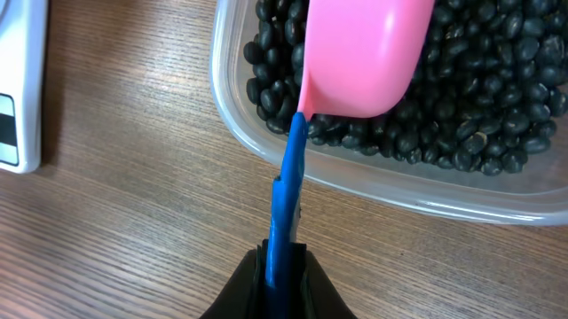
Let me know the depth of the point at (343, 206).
About 7.2 inches
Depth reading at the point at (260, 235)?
About 7.8 inches
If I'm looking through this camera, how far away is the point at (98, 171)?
About 8.9 inches
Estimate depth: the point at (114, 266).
About 9.1 inches
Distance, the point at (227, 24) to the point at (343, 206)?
About 4.9 inches
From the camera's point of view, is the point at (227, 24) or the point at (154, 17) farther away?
The point at (154, 17)
